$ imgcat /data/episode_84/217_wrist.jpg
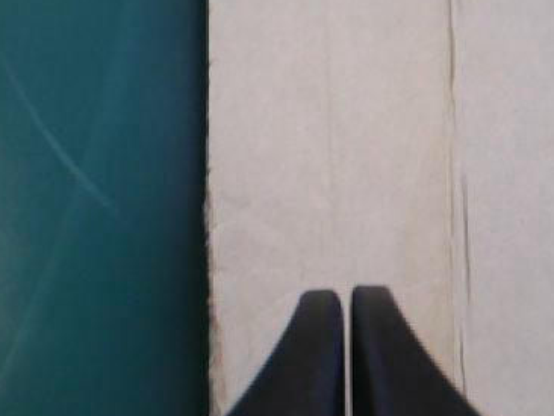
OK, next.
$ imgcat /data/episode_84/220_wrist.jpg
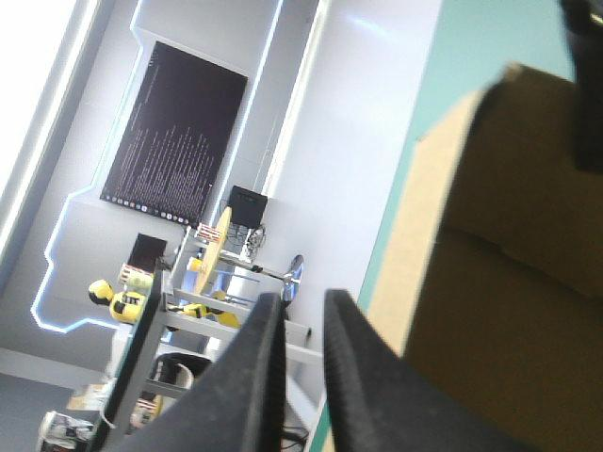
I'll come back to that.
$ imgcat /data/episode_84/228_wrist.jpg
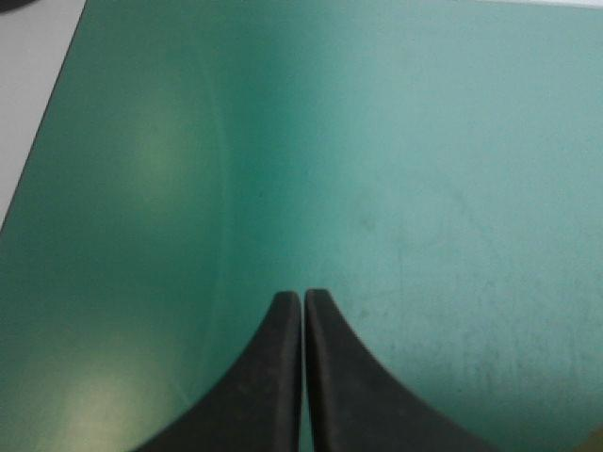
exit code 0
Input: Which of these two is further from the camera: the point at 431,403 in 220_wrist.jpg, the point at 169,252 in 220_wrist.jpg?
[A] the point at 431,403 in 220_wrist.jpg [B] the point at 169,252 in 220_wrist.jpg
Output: [B] the point at 169,252 in 220_wrist.jpg
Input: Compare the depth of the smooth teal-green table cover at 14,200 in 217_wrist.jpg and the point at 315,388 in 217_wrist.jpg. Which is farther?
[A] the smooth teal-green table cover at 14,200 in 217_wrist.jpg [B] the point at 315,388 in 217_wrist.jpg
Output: [A] the smooth teal-green table cover at 14,200 in 217_wrist.jpg
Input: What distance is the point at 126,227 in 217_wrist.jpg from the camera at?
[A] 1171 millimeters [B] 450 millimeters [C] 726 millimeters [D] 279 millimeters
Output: [D] 279 millimeters
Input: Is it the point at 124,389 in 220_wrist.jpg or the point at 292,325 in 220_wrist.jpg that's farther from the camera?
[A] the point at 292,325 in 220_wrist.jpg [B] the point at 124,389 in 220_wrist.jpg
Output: [A] the point at 292,325 in 220_wrist.jpg
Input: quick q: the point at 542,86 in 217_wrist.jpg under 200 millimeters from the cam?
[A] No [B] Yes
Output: [A] No
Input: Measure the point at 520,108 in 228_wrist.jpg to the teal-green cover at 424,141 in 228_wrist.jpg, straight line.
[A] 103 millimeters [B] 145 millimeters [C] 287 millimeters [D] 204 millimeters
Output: [A] 103 millimeters
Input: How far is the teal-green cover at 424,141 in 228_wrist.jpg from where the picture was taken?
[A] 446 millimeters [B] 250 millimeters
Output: [A] 446 millimeters
